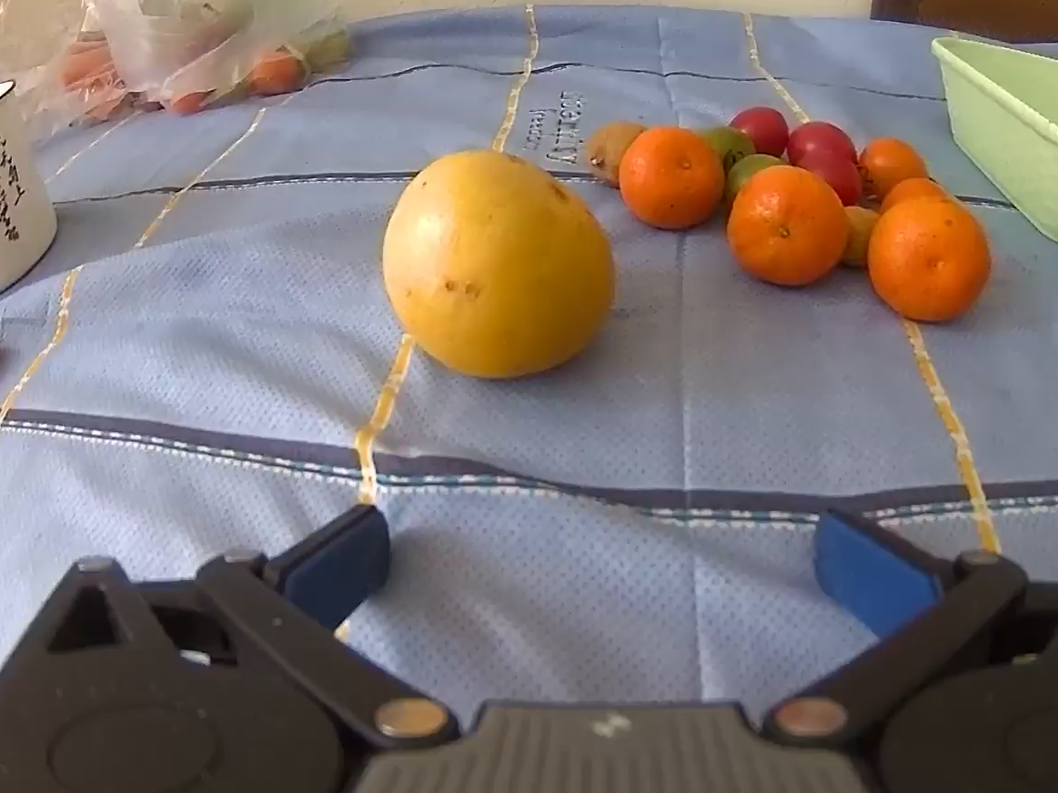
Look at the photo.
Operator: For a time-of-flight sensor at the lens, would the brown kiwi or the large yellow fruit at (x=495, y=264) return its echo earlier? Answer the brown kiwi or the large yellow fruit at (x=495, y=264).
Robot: the large yellow fruit
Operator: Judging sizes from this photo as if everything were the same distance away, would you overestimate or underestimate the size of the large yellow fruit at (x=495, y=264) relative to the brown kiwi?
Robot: overestimate
